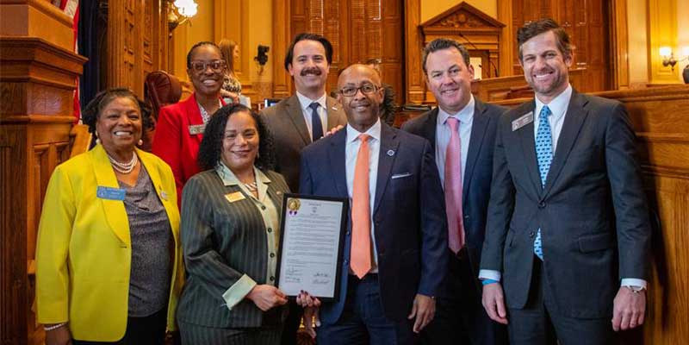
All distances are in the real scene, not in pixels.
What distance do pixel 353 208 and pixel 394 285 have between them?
32 cm

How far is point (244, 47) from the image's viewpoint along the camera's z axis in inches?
415

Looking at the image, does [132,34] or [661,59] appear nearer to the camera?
[132,34]

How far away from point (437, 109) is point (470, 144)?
0.29m

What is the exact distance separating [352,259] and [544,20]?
3.64 ft

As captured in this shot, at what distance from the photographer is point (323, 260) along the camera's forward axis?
208cm

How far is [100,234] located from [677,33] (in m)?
12.1

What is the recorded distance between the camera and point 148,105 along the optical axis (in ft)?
8.08

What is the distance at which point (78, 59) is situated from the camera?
9.20 feet

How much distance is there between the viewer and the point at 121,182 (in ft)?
7.14

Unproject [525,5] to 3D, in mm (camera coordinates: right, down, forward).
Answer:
(3568, -3280, 11297)

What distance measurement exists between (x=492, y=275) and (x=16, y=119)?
1.93 metres

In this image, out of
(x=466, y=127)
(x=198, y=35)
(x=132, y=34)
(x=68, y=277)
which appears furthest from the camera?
(x=198, y=35)

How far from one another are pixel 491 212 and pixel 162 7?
6765 millimetres

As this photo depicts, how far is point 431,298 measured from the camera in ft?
6.95

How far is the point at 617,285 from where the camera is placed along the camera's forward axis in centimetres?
184

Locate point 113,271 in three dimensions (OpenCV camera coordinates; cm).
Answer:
(-82, 35, 204)

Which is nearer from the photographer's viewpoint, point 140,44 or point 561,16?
point 140,44

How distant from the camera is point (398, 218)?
6.95 ft

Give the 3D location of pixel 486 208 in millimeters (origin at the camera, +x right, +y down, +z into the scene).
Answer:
(575, 145, 2328)

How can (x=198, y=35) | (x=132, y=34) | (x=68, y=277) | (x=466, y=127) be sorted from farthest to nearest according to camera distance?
1. (x=198, y=35)
2. (x=132, y=34)
3. (x=466, y=127)
4. (x=68, y=277)

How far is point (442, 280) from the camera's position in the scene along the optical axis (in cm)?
212

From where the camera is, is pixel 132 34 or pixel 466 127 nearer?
pixel 466 127
